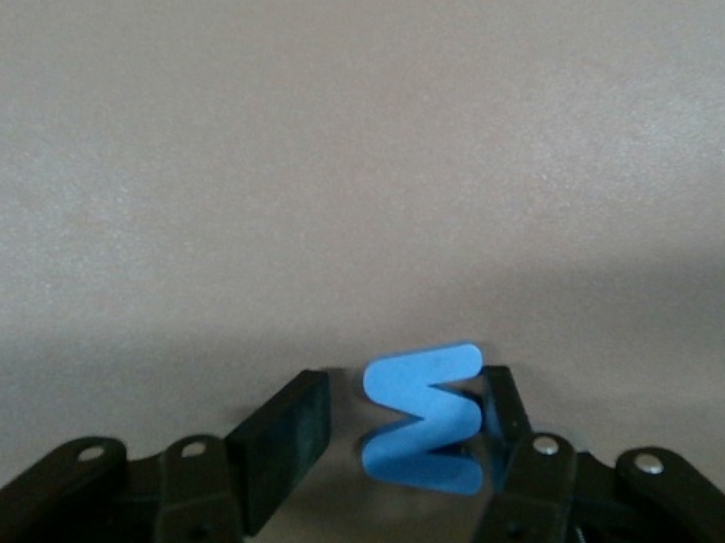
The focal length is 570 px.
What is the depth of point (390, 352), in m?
0.153
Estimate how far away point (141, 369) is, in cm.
14.8
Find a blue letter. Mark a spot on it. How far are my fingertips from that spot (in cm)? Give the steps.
Where the fingertips would meet: pixel (403, 413), depth ≈ 16.4 cm
Blue letter: pixel (400, 382), depth ≈ 14.3 cm
Forward = object depth - fingertip depth = 14.3 - 16.4 = -2.1 cm
Right of the fingertips ≈ 0.1 cm
Down from the fingertips ≈ -1.6 cm
Straight-line distance = sqrt(forward^2 + right^2 + down^2) = sqrt((-2.1)^2 + 0.1^2 + (-1.6)^2) = 2.6 cm
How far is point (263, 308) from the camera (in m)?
0.152
